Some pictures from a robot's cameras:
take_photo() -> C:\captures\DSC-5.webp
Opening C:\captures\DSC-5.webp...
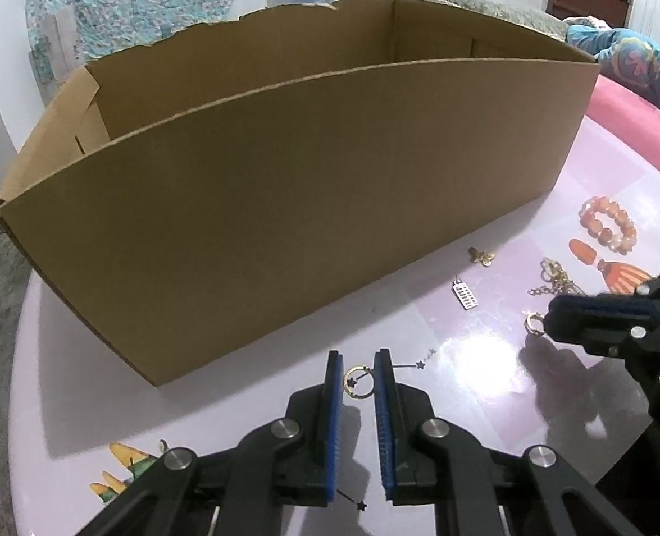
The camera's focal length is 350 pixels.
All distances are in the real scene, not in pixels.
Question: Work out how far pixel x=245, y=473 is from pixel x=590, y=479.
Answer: Roughly 15.2 centimetres.

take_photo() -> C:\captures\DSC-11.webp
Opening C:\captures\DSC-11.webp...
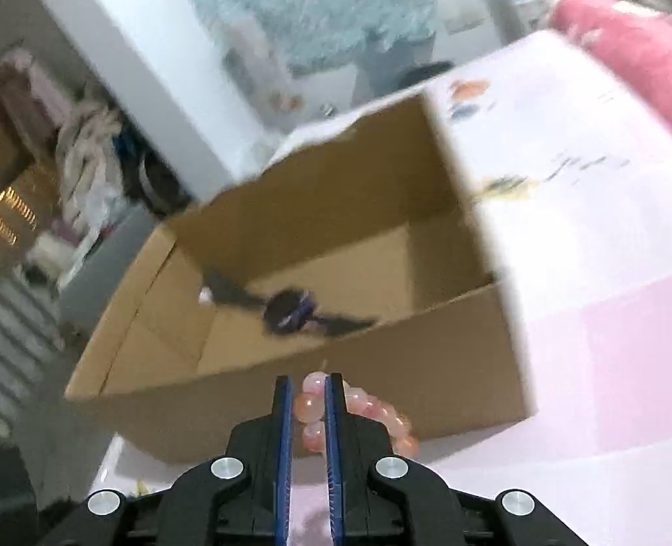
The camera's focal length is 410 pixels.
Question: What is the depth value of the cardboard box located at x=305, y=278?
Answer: Roughly 34.1 centimetres.

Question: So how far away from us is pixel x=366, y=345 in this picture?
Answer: Roughly 14.6 centimetres.

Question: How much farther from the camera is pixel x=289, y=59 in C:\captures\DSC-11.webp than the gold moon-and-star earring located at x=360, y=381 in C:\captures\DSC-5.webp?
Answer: 166.7 centimetres.

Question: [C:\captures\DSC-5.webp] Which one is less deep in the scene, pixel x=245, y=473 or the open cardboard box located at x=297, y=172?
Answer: Pixel x=245, y=473.

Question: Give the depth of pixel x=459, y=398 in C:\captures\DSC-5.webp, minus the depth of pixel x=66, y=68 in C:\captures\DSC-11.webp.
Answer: -166.3 centimetres.

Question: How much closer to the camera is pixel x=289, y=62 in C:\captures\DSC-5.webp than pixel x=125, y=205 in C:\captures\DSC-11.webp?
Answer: 121.1 centimetres.

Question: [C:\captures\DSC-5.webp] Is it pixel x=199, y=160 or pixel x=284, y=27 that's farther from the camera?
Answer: Pixel x=284, y=27.

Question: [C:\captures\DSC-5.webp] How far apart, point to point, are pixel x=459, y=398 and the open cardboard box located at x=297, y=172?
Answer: Roughly 11.5 centimetres.

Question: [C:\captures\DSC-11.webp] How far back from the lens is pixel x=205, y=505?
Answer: Roughly 6.2 centimetres.

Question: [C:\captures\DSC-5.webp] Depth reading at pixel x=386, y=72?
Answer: Roughly 9.0 centimetres.

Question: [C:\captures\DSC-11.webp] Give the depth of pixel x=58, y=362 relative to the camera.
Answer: Roughly 187.1 centimetres.

